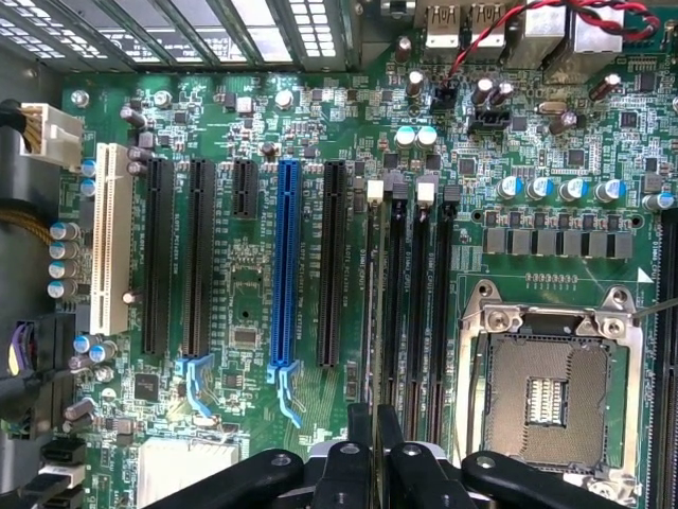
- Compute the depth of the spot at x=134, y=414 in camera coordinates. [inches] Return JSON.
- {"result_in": 8}
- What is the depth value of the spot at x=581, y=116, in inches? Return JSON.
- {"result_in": 7}
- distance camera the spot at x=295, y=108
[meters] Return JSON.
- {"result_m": 0.19}
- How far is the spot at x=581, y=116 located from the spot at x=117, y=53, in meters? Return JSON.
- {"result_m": 0.20}
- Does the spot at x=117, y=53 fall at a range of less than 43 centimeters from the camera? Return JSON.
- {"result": true}
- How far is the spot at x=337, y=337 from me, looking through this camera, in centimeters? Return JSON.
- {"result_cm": 19}
